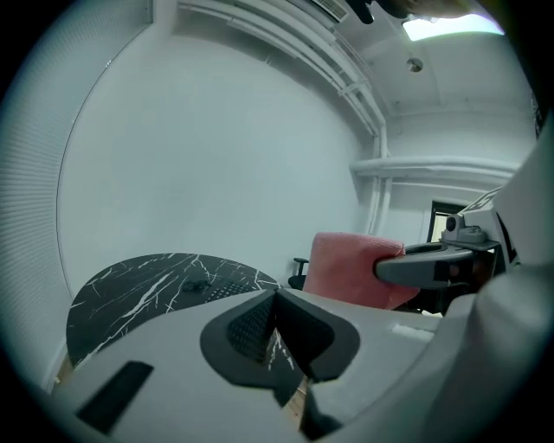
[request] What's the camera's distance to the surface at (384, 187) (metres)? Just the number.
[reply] 1.443
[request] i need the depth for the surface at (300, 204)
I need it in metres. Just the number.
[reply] 1.273
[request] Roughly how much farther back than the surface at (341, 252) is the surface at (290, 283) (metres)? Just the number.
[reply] 1.042
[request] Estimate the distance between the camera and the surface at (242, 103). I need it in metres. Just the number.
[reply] 0.861
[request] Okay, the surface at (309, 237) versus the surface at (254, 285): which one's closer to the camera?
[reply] surface at (254, 285)
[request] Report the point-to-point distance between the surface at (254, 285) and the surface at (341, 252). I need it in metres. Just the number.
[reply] 0.520
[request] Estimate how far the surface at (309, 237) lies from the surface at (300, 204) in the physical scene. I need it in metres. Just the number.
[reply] 0.378
